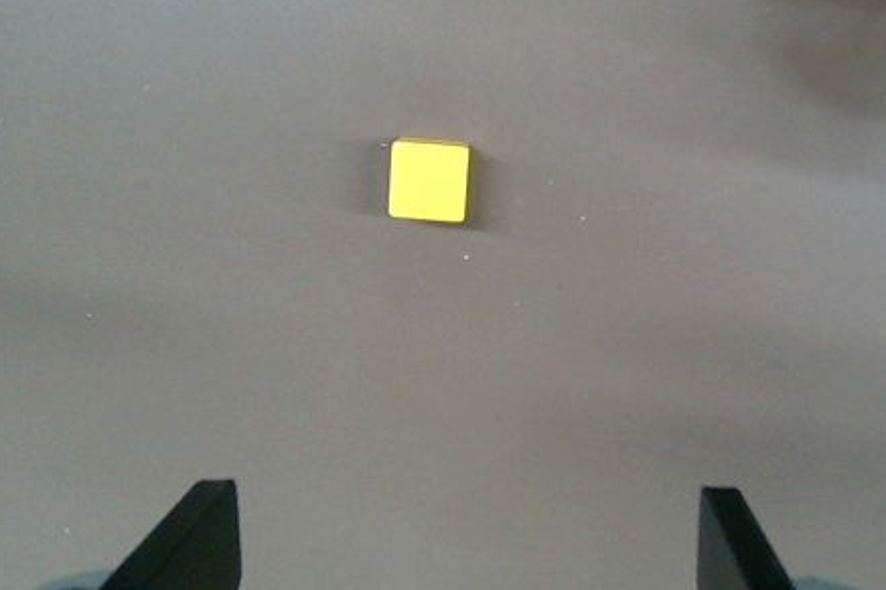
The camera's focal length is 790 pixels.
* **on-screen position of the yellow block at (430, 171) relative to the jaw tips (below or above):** above
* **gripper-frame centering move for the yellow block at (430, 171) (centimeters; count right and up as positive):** (-5, 5)
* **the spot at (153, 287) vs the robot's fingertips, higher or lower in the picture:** higher
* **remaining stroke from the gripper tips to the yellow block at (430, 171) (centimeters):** 35
